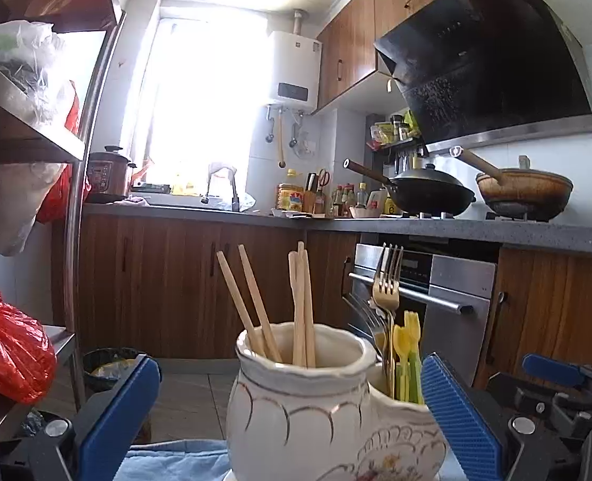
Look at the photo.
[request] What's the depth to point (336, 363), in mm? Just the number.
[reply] 212
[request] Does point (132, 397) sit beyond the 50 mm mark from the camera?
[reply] Yes
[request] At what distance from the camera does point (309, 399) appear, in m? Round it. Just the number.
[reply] 0.15
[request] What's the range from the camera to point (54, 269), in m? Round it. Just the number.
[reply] 1.18
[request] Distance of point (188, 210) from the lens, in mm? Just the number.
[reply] 1394
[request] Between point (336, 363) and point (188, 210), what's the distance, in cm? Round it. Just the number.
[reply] 130
